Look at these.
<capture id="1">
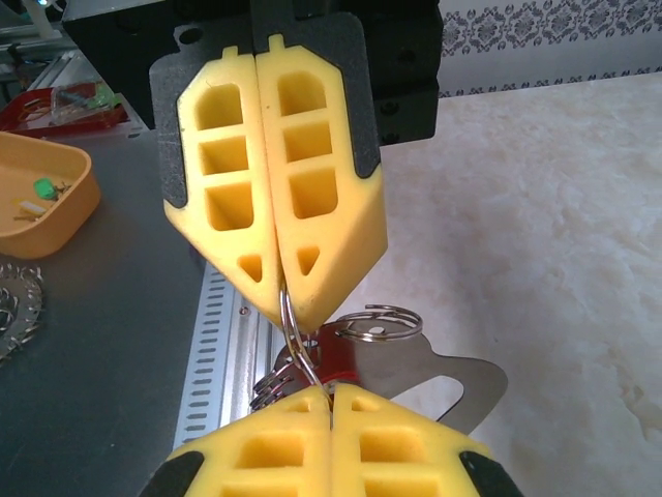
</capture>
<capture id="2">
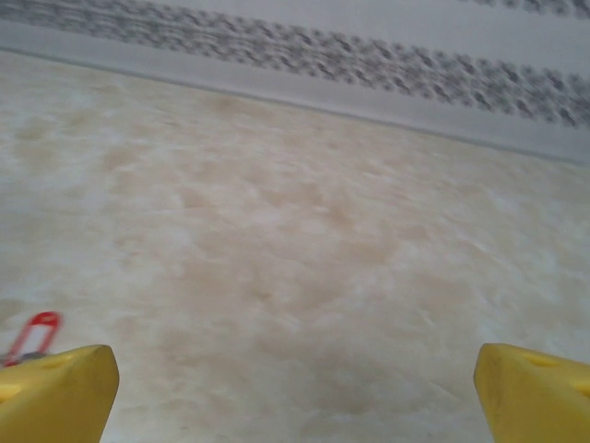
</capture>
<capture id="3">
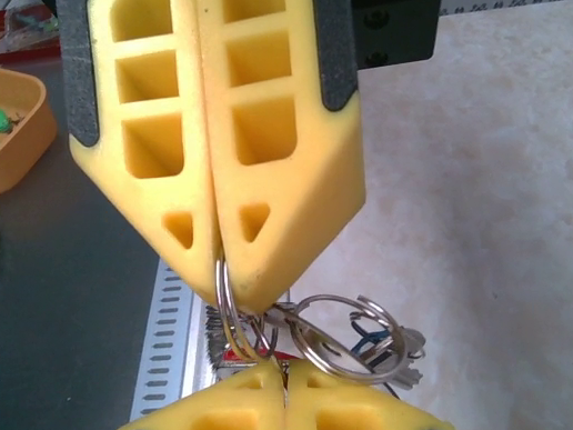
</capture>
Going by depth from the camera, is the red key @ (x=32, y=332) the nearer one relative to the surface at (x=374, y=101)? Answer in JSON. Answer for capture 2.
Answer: {"result": true}
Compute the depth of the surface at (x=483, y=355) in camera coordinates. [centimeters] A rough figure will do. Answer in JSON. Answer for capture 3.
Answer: {"result_cm": 34}
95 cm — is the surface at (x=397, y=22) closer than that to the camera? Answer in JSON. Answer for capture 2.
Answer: {"result": true}
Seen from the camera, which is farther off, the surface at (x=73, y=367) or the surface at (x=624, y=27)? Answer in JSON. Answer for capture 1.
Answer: {"result": "surface at (x=624, y=27)"}
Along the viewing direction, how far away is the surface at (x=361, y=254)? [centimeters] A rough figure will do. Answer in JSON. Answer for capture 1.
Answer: {"result_cm": 10}
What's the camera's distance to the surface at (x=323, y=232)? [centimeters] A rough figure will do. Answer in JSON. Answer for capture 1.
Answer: {"result_cm": 9}
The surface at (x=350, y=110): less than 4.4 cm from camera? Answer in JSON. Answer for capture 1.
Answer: {"result": false}
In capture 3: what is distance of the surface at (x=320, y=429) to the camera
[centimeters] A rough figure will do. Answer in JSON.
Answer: {"result_cm": 7}
